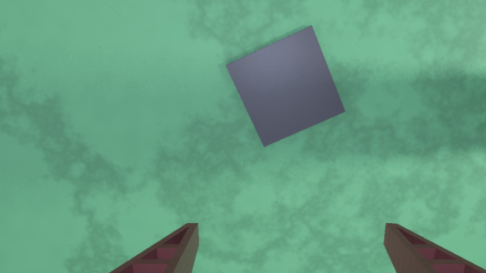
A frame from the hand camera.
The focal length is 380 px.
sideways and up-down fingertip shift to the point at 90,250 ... left 22 cm and down 17 cm
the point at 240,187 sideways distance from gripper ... left 4 cm
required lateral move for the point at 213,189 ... left
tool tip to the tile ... 27 cm
